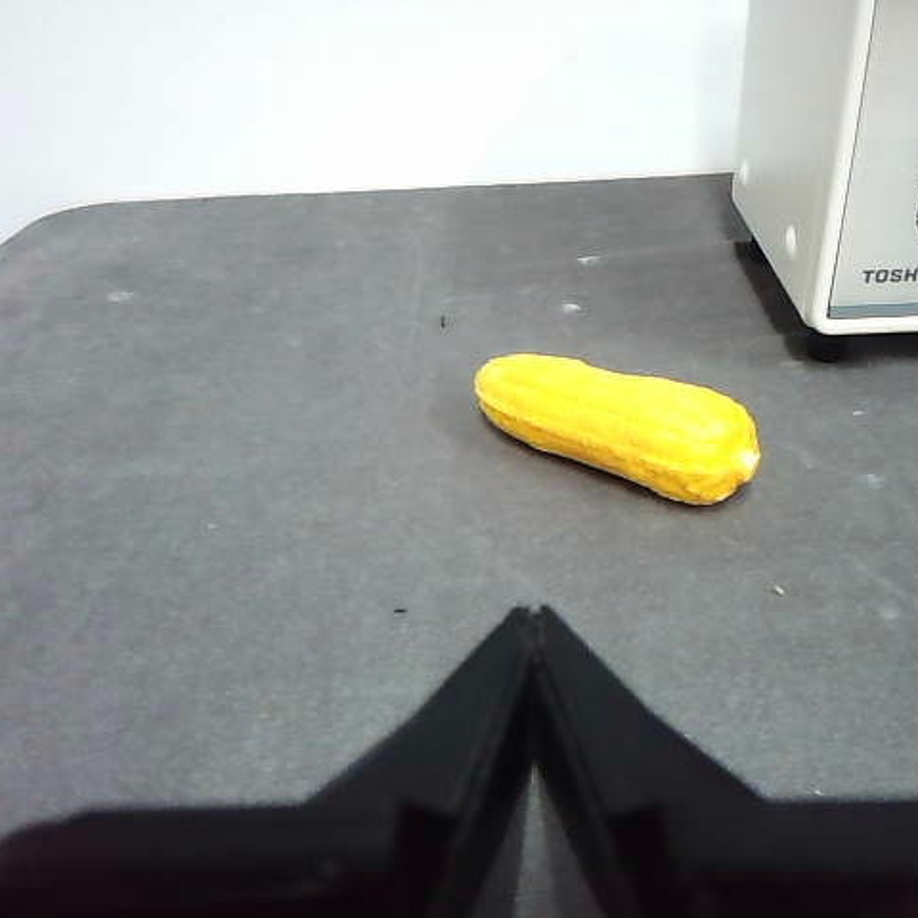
The physical width of the yellow-orange ribbed vegetable comes out to 1.5 inches.
Seen from the camera, the yellow-orange ribbed vegetable lies at a depth of 12.9 inches.
